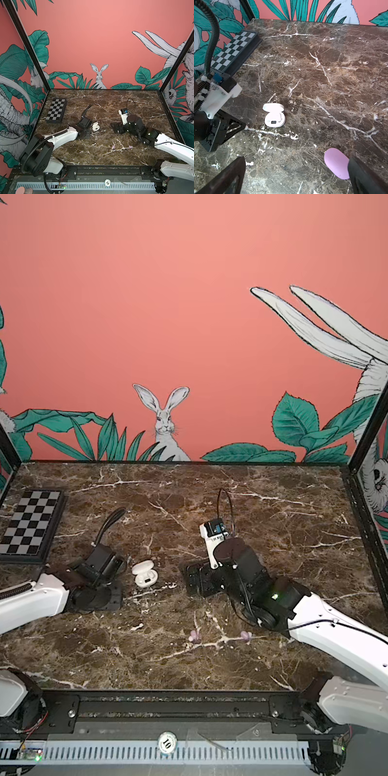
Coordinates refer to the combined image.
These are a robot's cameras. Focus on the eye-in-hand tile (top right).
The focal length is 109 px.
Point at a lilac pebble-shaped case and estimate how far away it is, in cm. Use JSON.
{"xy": [336, 165], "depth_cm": 21.9}
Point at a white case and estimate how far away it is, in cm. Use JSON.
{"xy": [274, 117], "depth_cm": 30.7}
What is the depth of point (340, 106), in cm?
29.5
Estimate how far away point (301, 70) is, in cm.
38.5
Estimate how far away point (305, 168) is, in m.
0.252
